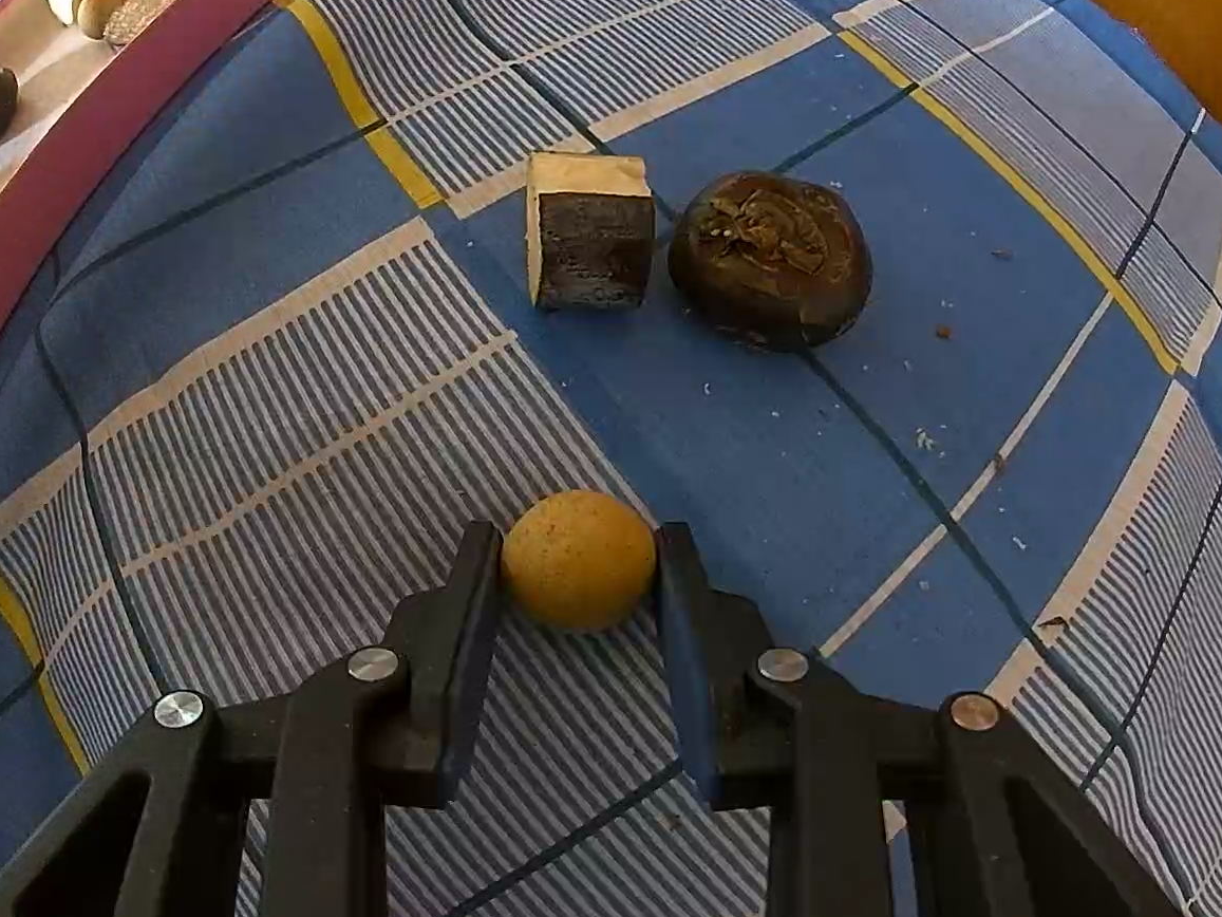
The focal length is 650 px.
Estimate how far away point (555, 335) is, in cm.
14.3
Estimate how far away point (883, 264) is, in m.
0.15
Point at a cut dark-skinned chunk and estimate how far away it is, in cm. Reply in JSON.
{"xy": [589, 243], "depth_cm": 12.2}
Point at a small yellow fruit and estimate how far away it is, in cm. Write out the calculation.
Position in the image: (578, 561)
Opposite edges: (501, 560), (656, 560)
Apparent size = 656 − 501 = 155 px
True size ≈ 2.6 cm
Distance from the camera = focal length × true size / apparent size = 650 × 2.6 / 155 = 10.9 cm
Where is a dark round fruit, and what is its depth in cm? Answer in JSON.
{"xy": [769, 258], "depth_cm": 12.8}
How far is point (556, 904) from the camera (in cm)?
9.1
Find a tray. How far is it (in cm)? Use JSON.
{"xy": [60, 157], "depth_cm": 14.0}
